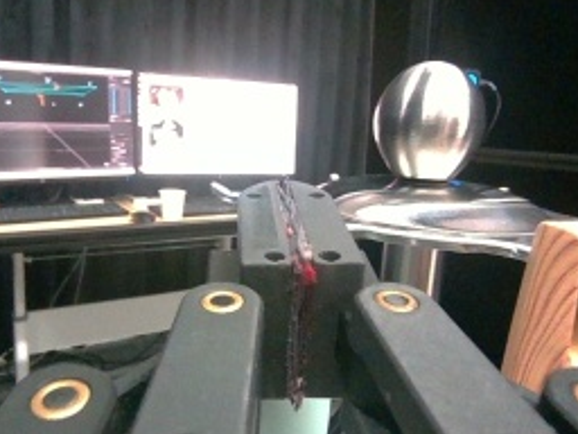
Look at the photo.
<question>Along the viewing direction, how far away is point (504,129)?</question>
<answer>Its depth is about 138.3 cm.</answer>
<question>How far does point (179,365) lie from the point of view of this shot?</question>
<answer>Point (179,365) sits about 5.9 cm away.</answer>
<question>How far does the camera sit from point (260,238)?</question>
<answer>Looks like 9.0 cm.</answer>
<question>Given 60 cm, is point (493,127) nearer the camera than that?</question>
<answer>No.</answer>
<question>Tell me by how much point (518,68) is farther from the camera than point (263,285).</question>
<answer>Something like 125.0 cm.</answer>
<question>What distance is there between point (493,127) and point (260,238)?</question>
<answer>Close to 145.2 cm.</answer>
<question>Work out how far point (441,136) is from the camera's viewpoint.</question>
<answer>Approximately 14.6 cm.</answer>
